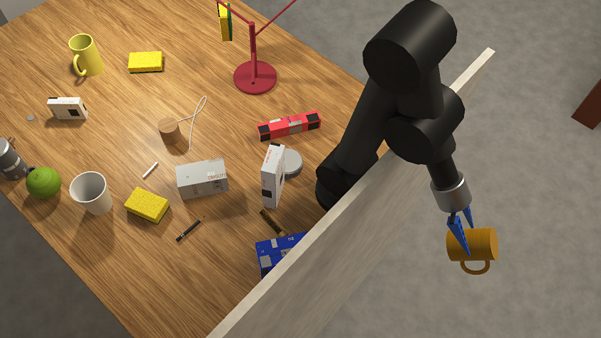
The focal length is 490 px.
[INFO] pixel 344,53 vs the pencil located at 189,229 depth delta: 144 cm
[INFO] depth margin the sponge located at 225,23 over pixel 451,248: 31 cm
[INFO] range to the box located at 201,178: 128 cm
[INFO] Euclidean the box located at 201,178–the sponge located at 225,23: 47 cm
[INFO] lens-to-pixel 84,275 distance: 121 cm
